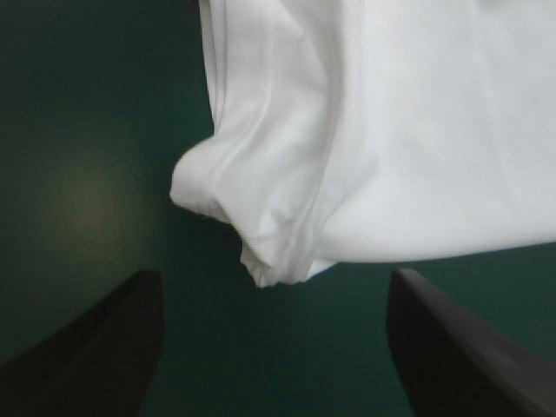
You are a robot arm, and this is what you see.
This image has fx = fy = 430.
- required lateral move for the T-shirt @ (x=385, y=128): right
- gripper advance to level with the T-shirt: 121 mm
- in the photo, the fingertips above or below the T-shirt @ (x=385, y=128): below
